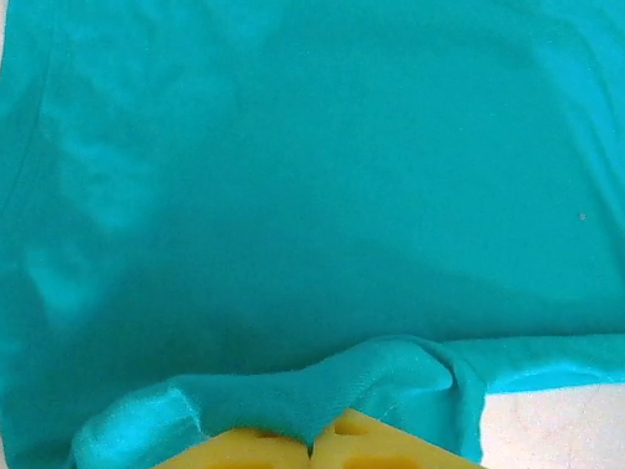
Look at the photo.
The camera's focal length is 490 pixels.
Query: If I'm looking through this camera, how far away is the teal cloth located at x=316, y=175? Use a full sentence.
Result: Seen from the camera, the teal cloth located at x=316, y=175 lies at a depth of 0.253 m.
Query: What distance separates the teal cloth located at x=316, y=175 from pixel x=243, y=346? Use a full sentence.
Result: Going straight from the teal cloth located at x=316, y=175 to pixel x=243, y=346 covers 0.093 m.
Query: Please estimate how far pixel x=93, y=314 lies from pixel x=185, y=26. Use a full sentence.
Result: The distance separating pixel x=93, y=314 and pixel x=185, y=26 is roughly 0.130 m.
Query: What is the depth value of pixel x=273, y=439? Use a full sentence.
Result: The estimated depth of pixel x=273, y=439 from the camera is 0.076 m.
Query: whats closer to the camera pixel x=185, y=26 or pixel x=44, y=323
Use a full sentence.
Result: Between pixel x=44, y=323 and pixel x=185, y=26, the nearer to the camera turns out to be pixel x=44, y=323.
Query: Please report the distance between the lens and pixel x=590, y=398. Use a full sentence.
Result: In camera coordinates, pixel x=590, y=398 has a depth of 0.377 m.
